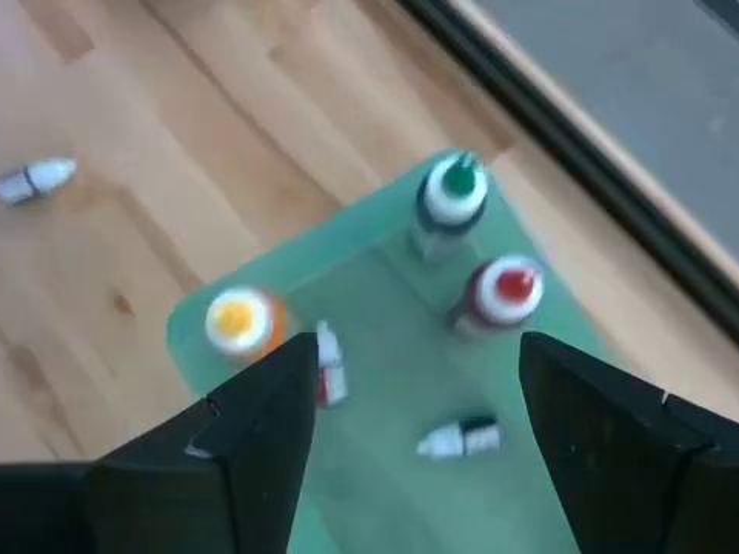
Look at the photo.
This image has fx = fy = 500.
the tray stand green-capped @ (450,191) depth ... 0.231 m
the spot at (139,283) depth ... 0.325 m
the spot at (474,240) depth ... 0.327 m
